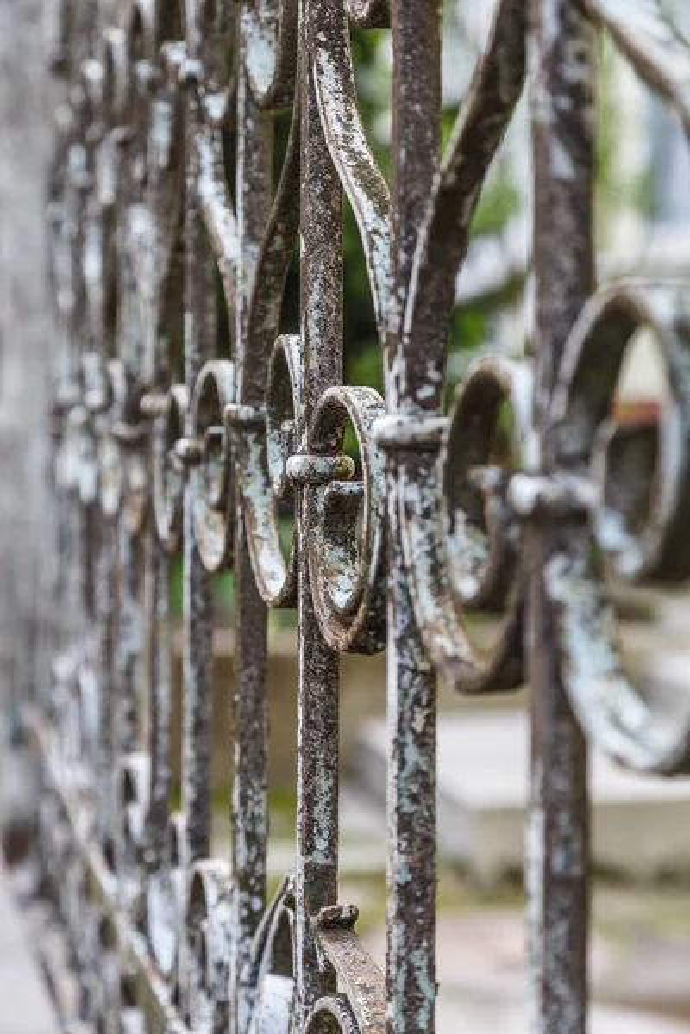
Prompt: From the camera's point of view, is the oval metal ring at (468, 533) or the vertical metal bar at (245, 578) farther away?
Response: the vertical metal bar

Prompt: depth of the circular metal ring at (273, 473)
Use centimeters. Round it.
Response: 91 centimeters

Prompt: Roughly how far is the vertical metal bar at (245, 578) from the rivet on metal bar at (552, 495) in the actual scene (centimeters)? Round it.
Response: 34 centimeters

Prompt: Which lies at the greater depth: point (330, 585) or point (640, 40)?
Response: point (330, 585)

Prompt: Can you tell how far the rivet on metal bar at (552, 495) is from the camera (centimeters)? Round it.
Response: 63 centimeters

Prompt: Looking at this photo, what's the depth of point (566, 347) (centimeters)? Round it.
Response: 64 centimeters

Prompt: 200 centimeters: is point (476, 131) farther than that from the camera?
Response: nope

Prompt: Using depth, how far is the oval metal ring at (468, 533) from the circular metal ring at (273, 473) (centimeters)? Round it.
Response: 23 centimeters

